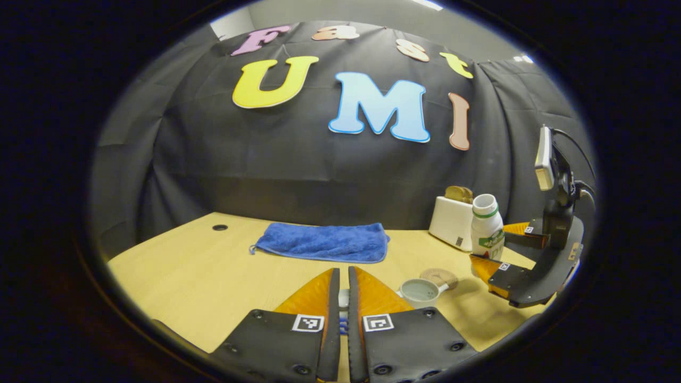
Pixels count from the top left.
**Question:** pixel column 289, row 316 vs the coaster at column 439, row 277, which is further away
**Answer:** The coaster at column 439, row 277

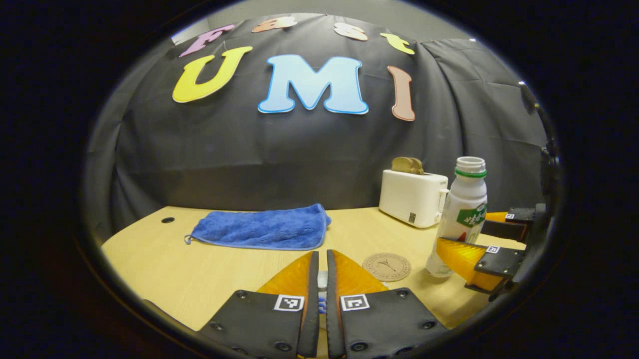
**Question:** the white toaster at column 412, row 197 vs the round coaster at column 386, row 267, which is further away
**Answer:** The white toaster

